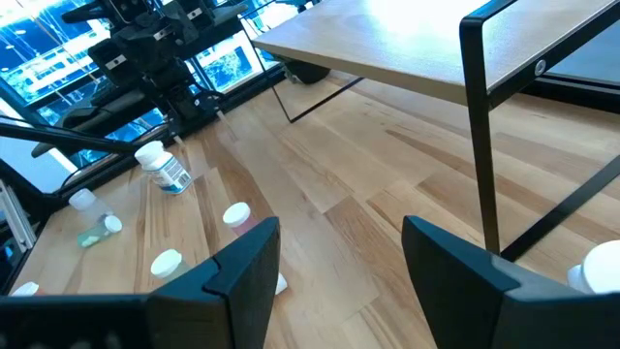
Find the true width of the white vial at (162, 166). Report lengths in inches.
1.9
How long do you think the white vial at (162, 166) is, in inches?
3.5
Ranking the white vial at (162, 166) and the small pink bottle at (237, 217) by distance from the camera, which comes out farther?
white vial
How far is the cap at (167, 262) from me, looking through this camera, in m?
0.285
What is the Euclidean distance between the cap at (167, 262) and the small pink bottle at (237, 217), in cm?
7.5
